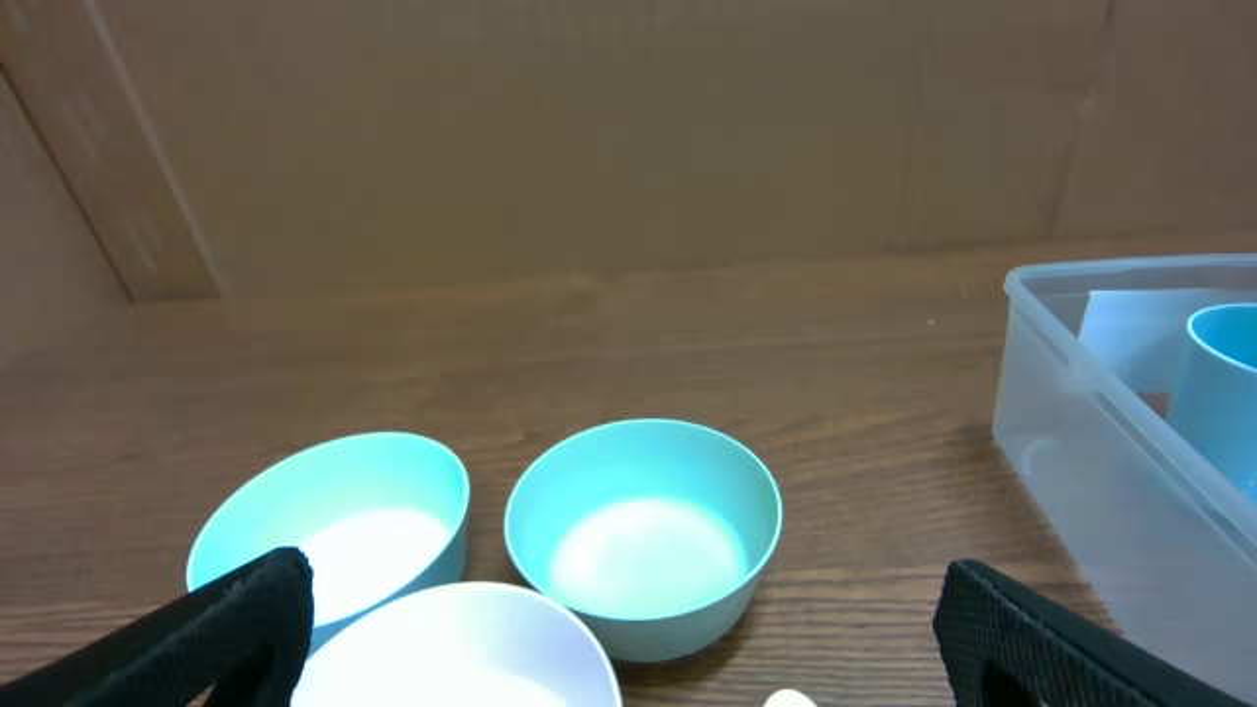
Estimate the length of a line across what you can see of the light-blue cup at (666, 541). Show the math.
Physical span ≈ 11.6 cm
Edges: (560, 445), (744, 611)
Apparent span = √((744 - 560)² + (611 - 445)²) = 248 px
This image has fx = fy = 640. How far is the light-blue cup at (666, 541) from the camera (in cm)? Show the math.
Depth = focal length × physical span / apparent span = 640 × 11.6 / 248 = 29.9 cm
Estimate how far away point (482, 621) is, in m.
0.242
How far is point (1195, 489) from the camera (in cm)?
19.9
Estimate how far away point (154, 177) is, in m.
0.573
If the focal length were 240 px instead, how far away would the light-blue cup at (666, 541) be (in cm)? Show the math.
Depth = focal length × physical span / apparent span = 240 × 11.6 / 248 = 11.2 cm
